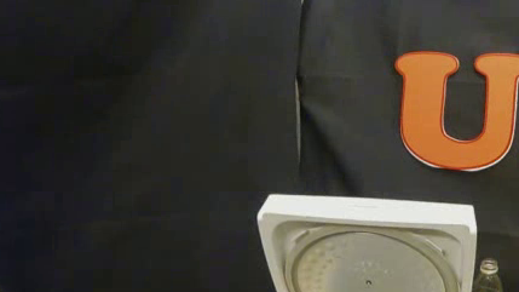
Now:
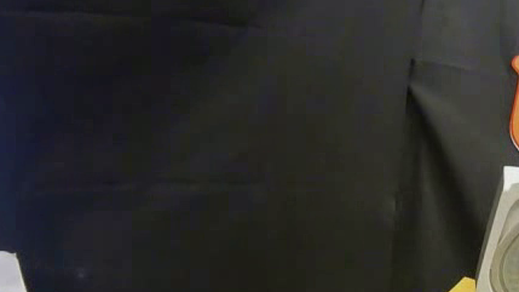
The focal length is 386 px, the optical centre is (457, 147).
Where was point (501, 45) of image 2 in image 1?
[385, 48]
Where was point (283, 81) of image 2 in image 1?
[170, 121]
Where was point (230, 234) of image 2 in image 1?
[152, 262]
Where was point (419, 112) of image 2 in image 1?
[314, 128]
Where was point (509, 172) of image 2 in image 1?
[267, 204]
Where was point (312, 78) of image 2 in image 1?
[197, 113]
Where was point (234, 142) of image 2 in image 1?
[137, 182]
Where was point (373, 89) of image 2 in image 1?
[263, 112]
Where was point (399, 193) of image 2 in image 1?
hidden
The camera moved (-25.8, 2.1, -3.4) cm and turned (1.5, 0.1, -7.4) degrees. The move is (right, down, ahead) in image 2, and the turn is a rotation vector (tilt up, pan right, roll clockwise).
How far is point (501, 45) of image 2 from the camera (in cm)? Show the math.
In image 1: (385, 48)
Lens distortion: too large to triangulate
Depth by eye ≈ 95.3 cm
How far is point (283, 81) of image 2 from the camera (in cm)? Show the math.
In image 1: (170, 121)
Lens distortion: too large to triangulate
Depth by eye ≈ 69.0 cm
